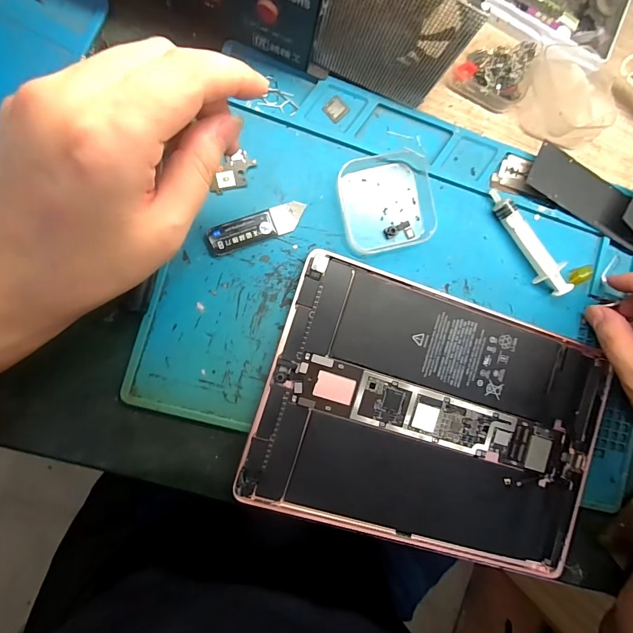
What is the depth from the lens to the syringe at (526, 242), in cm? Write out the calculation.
Opposite edges: (489, 193), (572, 290)
Physical span parallel to the image plane ≈ 9.3 cm
Apparent span = √((572 - 489)² + (290 - 193)²) = 128 px
Focal length ≈ 360 px
Depth = focal length · physical span / apparent span = 360 · 9.3 / 128 = 26.2 cm
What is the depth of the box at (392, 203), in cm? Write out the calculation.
Opposite edges: (378, 155), (395, 249)
Physical span parallel to the image plane ≈ 6.7 cm
Apparent span = √((395 - 378)² + (249 - 155)²) = 96 px
Depth = focal length · physical span / apparent span = 360 · 6.7 / 96 = 25.1 cm
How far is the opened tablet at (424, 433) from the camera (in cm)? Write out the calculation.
Opposite edges: (268, 371), (591, 455)
Physical span parallel to the image plane ≈ 23.6 cm
Apparent span = √((591 - 268)² + (455 - 371)²) = 334 px
Depth = focal length · physical span / apparent span = 360 · 23.6 / 334 = 25.4 cm
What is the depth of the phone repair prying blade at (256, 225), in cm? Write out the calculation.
Opposite edges: (205, 241), (305, 208)
Physical span parallel to the image plane ≈ 7.0 cm
Apparent span = √((305 - 205)² + (241 - 208)²) = 105 px
Depth = focal length · physical span / apparent span = 360 · 7.0 / 105 = 24.0 cm
